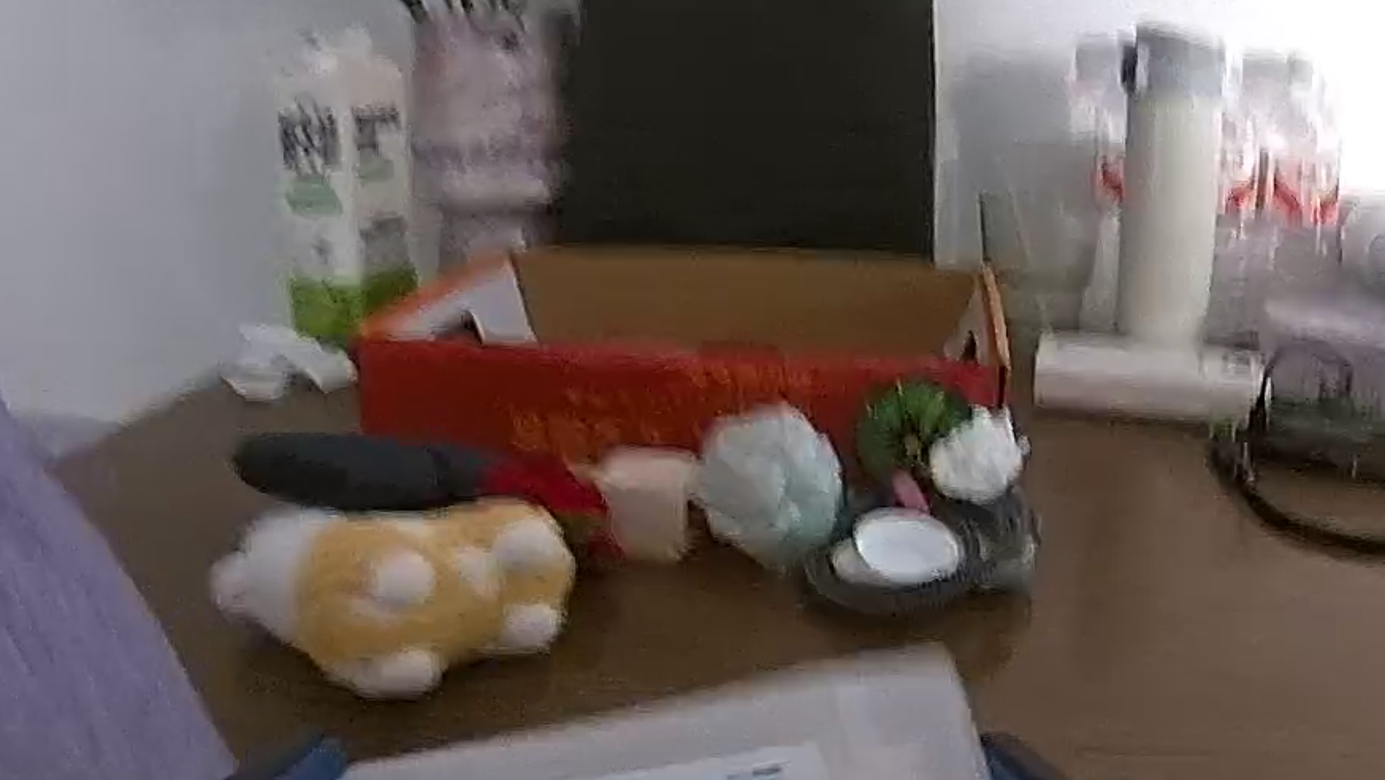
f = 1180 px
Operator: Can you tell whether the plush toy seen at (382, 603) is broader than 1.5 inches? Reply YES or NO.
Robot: YES.
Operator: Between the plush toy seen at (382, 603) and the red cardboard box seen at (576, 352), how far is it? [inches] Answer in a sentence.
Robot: The plush toy seen at (382, 603) lies at a distance from the red cardboard box seen at (576, 352) of about 8.7 inches.
